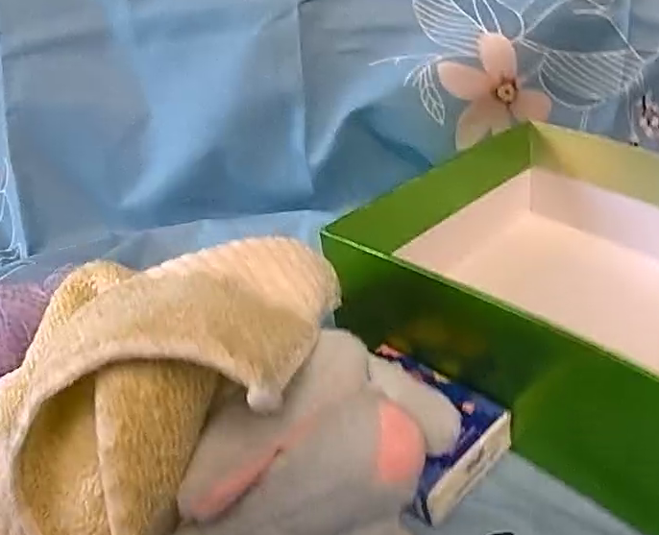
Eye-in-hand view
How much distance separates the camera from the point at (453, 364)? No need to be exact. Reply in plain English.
Somewhere near 242 mm.
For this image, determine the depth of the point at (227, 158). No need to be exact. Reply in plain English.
Roughly 431 mm from the viewpoint.
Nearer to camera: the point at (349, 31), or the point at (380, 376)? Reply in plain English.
the point at (380, 376)
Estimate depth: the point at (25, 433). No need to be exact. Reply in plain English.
Maybe 137 mm.
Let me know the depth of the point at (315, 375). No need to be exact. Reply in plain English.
Depth: 158 mm.
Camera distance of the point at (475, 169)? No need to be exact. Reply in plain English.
348 mm.
